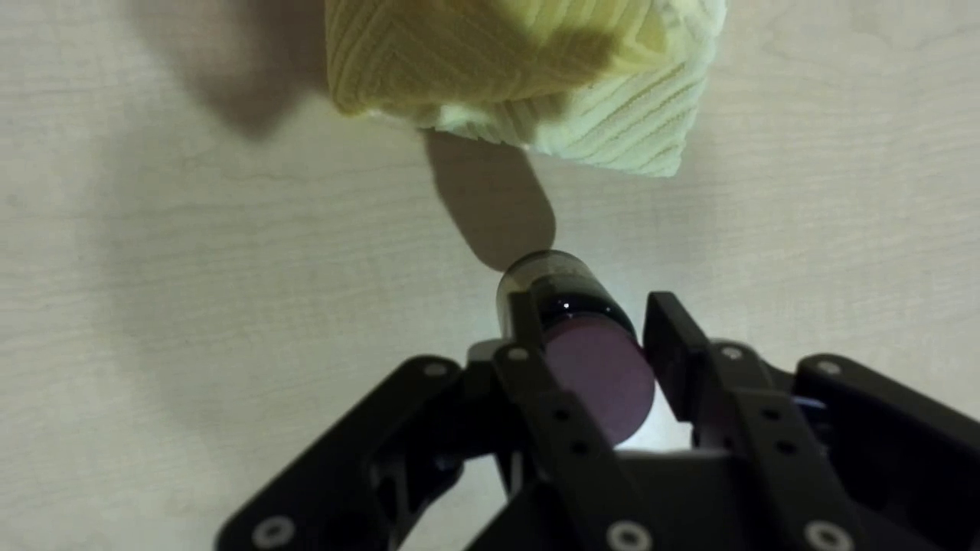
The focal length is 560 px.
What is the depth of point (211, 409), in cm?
31.5
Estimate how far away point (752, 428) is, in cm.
9.3
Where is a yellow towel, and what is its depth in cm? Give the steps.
Position in the image: (563, 77)
Opposite edges: (329, 88), (702, 88)
Size in the image = 702 - 329 = 373 px
Physical size ≈ 17.2 cm
Depth = focal length × physical size / size in the image = 560 × 17.2 / 373 = 25.8 cm
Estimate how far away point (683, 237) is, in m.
0.31
